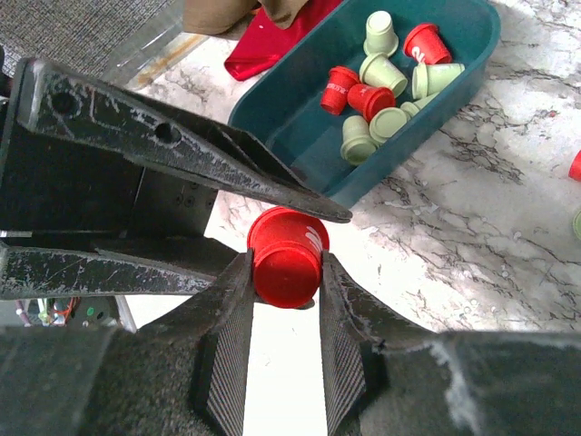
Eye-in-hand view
Of the two, point (547, 265) and point (519, 35), which one is farther back?
Answer: point (519, 35)
What distance is point (476, 64) from the camera at? [inches]
Answer: 10.9
What's the camera's distance to point (481, 262)? [inches]
Answer: 11.2
Is point (227, 74) nearer to the point the photo was taken from than point (184, 111)? (Y/N)
Answer: N
I'd like the distance from the camera to point (470, 241). [inches]
Answer: 11.5
How far is it from point (547, 265) over to point (470, 241)? [inches]
Answer: 2.2
